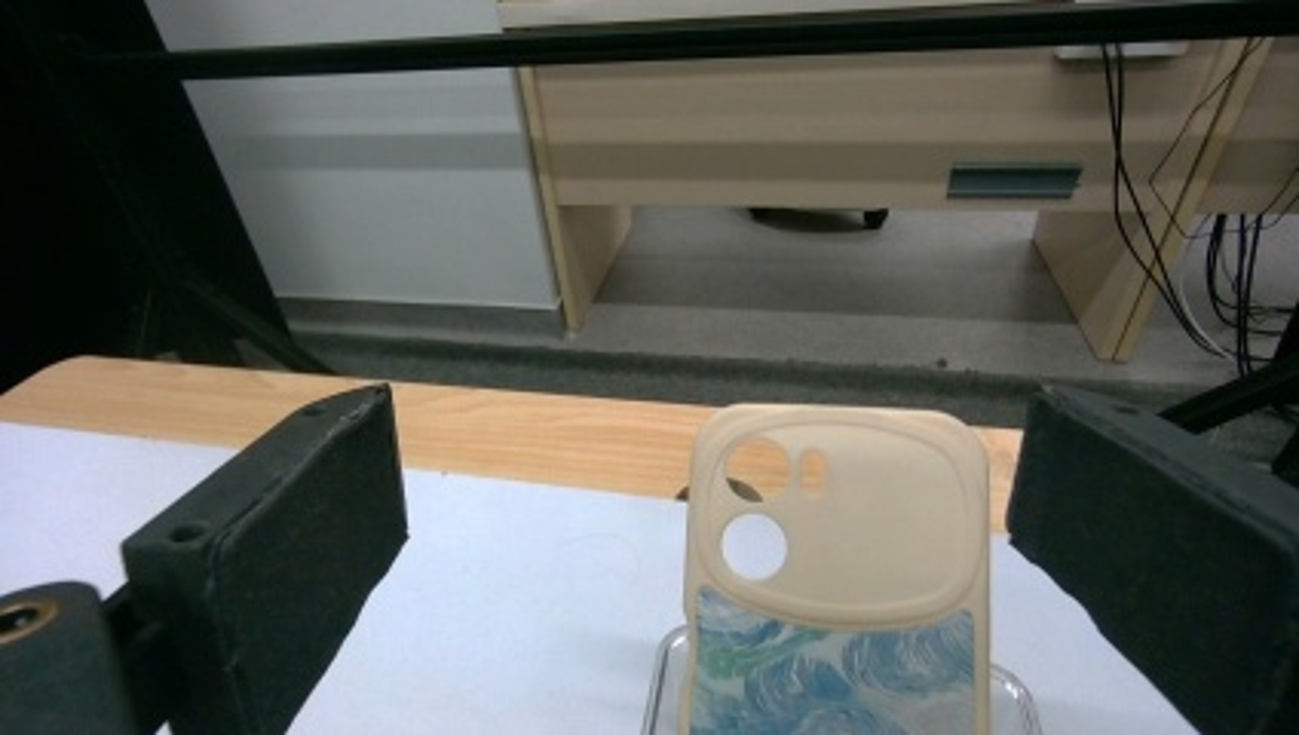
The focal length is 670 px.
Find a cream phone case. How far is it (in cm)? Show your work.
Location: (834, 583)
Endpoints: (687, 569), (988, 569)
Span in pixels = 988 - 687 = 301 px
Physical span ≈ 8.0 cm
Distance from the camera = focal length · physical span / span in pixels = 670 · 8.0 / 301 = 17.8 cm
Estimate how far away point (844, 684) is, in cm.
17.6
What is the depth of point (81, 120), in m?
1.16
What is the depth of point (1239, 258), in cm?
127.5
